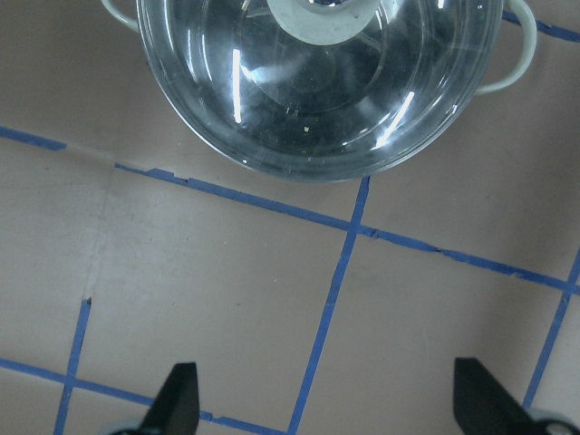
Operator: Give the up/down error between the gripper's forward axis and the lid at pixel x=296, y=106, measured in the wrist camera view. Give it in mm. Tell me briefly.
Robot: Target offset 133mm up.
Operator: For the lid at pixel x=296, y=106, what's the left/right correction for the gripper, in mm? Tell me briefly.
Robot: Roughly 8mm to the left.
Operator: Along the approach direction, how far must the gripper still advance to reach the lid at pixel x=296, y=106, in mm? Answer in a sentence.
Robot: That'd be 235mm.
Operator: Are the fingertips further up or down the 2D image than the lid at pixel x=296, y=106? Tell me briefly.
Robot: In the 2D image, the fingertips appear further down.
